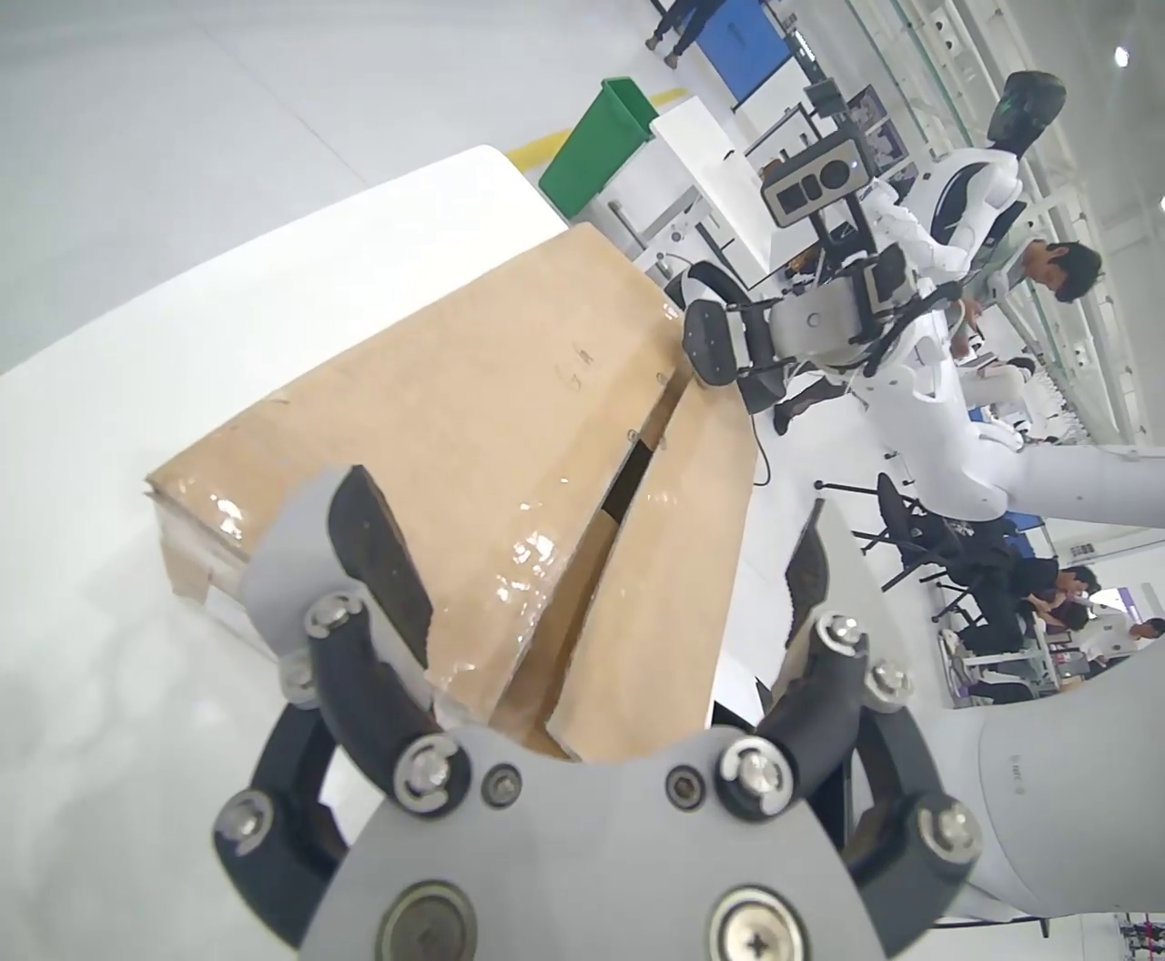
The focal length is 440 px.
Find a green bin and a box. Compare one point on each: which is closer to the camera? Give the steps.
Green bin: pixel (612, 128), depth ~ 152.0 cm
Box: pixel (556, 469), depth ~ 20.4 cm
Comparison: 20.4 < 152.0
Closer: box
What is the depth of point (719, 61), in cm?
451.7
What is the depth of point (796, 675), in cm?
7.9
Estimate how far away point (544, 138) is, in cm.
195.3
